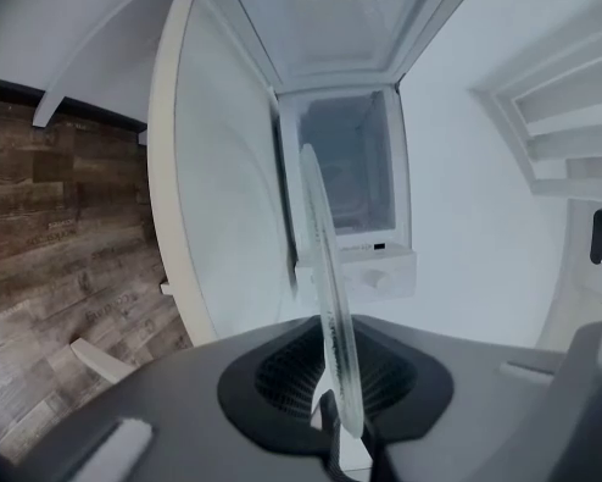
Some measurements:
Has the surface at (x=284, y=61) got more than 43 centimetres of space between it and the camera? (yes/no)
No.

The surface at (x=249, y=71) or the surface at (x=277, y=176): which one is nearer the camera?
surface at (x=249, y=71)

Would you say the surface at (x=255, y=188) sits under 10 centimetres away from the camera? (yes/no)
No.

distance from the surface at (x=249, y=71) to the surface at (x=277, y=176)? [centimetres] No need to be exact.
19

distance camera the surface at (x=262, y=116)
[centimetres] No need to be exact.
27

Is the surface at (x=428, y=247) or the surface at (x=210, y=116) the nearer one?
surface at (x=210, y=116)

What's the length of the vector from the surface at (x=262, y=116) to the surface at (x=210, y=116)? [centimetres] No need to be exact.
15

